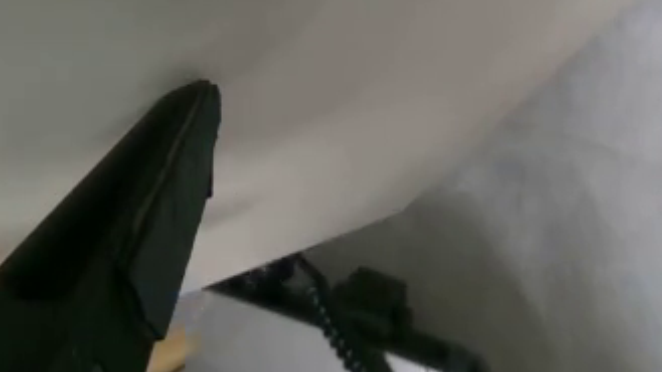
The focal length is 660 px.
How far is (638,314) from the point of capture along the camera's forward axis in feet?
2.102

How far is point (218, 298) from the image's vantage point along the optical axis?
518mm

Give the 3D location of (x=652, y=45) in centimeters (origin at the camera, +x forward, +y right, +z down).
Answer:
(61.9, 32.6, -14.2)

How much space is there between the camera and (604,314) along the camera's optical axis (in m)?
0.652

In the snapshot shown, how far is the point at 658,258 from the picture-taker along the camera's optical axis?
2.069 ft

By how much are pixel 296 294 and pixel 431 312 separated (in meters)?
0.241

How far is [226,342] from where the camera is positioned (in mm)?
515

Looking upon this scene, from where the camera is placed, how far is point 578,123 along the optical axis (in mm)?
649

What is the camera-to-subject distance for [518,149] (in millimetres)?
670

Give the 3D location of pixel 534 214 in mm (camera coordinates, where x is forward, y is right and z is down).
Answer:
(668, 211, 30)

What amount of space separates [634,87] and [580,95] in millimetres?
55

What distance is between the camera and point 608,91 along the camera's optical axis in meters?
0.637

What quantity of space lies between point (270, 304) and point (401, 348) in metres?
0.102

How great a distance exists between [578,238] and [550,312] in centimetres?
8.3

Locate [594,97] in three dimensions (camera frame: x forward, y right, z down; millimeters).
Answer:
(642, 271, -90)

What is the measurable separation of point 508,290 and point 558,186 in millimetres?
122

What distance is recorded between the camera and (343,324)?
480 mm
